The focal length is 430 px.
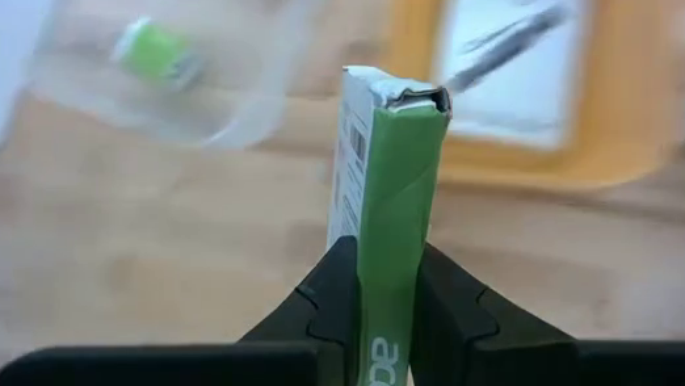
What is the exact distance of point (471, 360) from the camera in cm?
6.2

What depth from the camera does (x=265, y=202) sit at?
0.30 m

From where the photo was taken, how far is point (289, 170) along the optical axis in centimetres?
30.2

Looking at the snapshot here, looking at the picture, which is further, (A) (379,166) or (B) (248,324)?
(B) (248,324)

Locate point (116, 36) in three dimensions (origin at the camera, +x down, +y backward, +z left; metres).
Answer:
(-0.121, -0.326, 0.174)

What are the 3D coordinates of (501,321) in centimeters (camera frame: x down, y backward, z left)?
(1.9, -6.4, -2.4)

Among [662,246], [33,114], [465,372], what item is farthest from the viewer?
[33,114]

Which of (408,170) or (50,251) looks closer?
(408,170)

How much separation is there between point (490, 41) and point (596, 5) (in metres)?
0.07

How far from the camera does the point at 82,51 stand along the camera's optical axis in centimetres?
32.9

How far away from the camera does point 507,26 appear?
28.1 cm

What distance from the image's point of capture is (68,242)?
0.33 m

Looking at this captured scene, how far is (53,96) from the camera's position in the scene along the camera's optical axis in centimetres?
33.1

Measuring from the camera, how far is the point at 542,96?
0.28m

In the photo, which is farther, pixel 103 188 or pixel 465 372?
pixel 103 188

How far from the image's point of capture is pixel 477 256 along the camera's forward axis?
11.08 inches

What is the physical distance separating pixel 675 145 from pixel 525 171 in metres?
0.09

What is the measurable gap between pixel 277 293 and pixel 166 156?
0.13m

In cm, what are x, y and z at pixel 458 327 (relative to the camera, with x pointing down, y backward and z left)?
(2.1, -6.5, -1.8)

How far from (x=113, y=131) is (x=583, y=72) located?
33.6 centimetres

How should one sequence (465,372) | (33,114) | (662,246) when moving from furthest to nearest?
(33,114) → (662,246) → (465,372)

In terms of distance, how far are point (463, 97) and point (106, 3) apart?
280mm

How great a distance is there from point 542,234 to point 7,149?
40.4 centimetres
